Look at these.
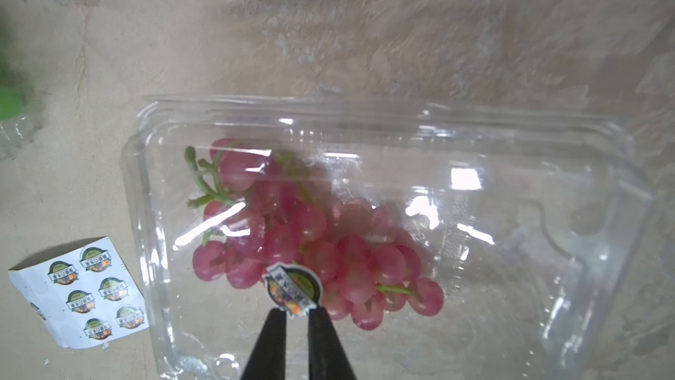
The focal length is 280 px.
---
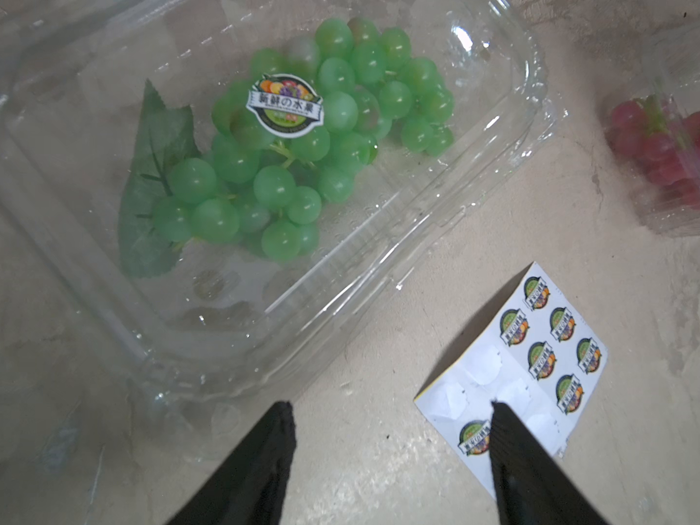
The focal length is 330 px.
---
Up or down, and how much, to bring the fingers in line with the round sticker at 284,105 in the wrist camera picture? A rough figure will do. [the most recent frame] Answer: A correction of 0.07 meters up.
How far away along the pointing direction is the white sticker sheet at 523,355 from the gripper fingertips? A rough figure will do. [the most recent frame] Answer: About 0.08 meters along the axis.
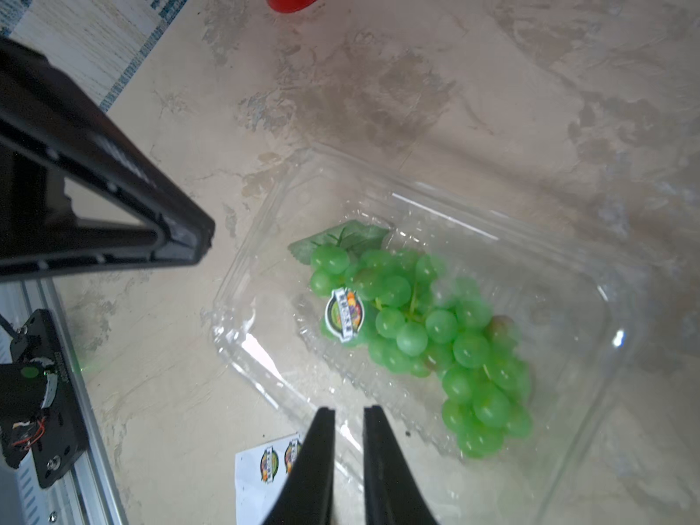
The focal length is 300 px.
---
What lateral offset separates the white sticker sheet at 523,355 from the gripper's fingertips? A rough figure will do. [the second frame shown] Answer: Probably 0.08 meters right.
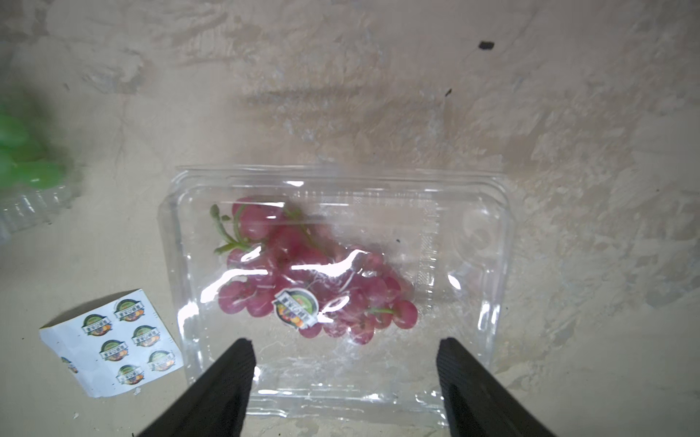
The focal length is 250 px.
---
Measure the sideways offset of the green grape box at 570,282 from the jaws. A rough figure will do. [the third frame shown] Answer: For the green grape box at 570,282: 0.14 meters right.
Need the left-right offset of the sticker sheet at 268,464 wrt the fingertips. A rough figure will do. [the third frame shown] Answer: For the sticker sheet at 268,464: 0.07 meters left.
